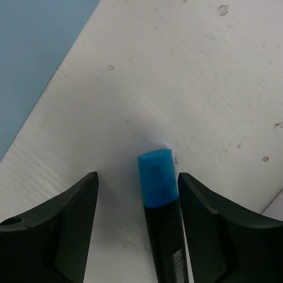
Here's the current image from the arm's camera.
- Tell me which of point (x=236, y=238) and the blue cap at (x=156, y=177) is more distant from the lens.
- The blue cap at (x=156, y=177).
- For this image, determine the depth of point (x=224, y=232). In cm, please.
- About 7.0 cm.
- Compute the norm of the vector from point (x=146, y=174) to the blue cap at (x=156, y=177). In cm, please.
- About 0.6 cm.
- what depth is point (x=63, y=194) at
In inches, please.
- About 4.1 in.
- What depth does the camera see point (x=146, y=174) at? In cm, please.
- About 14.3 cm.
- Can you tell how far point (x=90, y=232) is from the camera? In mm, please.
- About 128 mm.
